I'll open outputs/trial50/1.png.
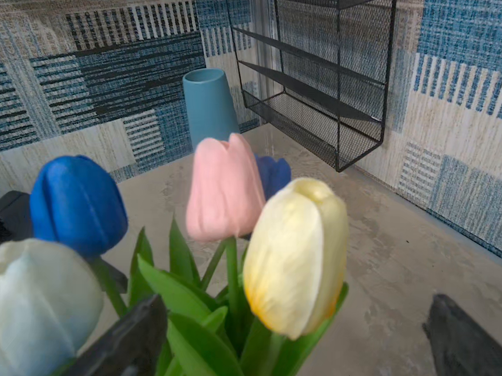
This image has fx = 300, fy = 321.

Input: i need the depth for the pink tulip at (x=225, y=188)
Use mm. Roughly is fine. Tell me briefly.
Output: Close to 122 millimetres.
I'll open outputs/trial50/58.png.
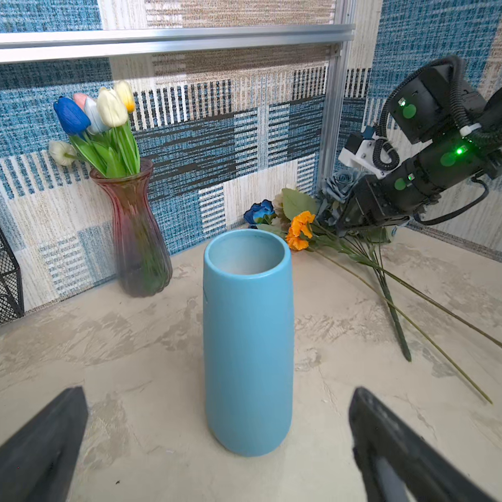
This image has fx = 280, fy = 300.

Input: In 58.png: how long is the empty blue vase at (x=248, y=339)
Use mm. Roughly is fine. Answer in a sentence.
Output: My estimate is 222 millimetres.
